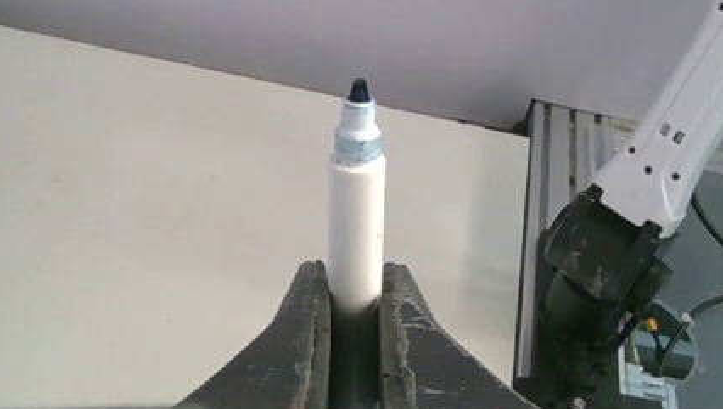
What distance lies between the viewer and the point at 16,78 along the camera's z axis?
2.631ft

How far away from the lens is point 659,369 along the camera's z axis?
0.606 metres

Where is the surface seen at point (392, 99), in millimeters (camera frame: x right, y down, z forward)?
(39, -130, 896)

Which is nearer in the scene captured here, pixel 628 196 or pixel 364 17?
pixel 628 196

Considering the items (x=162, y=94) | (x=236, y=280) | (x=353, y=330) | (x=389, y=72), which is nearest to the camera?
(x=353, y=330)

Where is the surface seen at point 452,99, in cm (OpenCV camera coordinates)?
(11.0, -12.8, 88.0)

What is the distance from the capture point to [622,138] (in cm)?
82.8

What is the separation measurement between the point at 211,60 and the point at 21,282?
39.7cm

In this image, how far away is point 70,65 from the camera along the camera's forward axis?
82.8 centimetres

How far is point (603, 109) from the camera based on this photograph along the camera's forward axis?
0.849 meters

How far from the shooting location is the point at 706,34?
481 millimetres

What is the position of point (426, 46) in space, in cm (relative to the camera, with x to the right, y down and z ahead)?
(7.5, -18.2, 83.7)

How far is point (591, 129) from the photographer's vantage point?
83.1 cm

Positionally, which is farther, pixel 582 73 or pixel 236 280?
pixel 582 73

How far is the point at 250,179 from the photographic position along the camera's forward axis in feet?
2.383

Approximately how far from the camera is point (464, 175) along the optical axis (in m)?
0.762

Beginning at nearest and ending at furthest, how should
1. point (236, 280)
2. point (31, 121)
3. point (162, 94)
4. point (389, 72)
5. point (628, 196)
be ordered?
point (628, 196) → point (236, 280) → point (31, 121) → point (162, 94) → point (389, 72)

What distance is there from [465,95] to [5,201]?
0.512 meters

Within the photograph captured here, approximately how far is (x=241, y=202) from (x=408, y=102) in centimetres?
28.6

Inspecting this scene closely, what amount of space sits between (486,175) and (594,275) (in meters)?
0.253

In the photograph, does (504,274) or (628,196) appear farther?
(504,274)

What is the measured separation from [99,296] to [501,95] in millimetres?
505

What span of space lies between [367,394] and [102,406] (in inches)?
20.25
